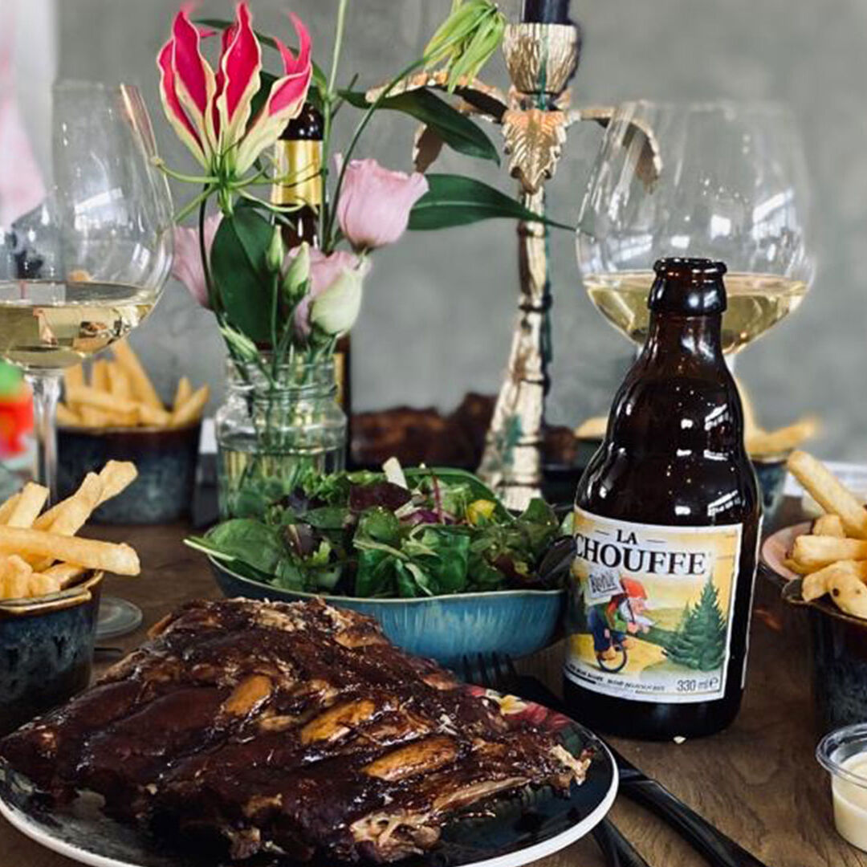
I wonder if the brass candlestick is further away from the camera than the brown glass beer bottle at <668, 532>. yes
How far does the salad bowl at <405, 557> lie from the point of view of this shot? roughly 101.7 cm
For the surface at <451, 695> and the surface at <259, 455>, which is farther from the camera? the surface at <259, 455>
At what distance from the camera does the white wine glass at <698, 209> appear? roughly 122.6 cm
From the viewpoint of this shot, is the surface at <237, 557> under 80 cm away? no
Tell me the distance from the viewpoint to the surface at <52, 567>. roughly 98.2 cm
Give an estimate of the distance between the white wine glass at <698, 209> and the salad bowl at <405, 557>. roughly 31.3 cm
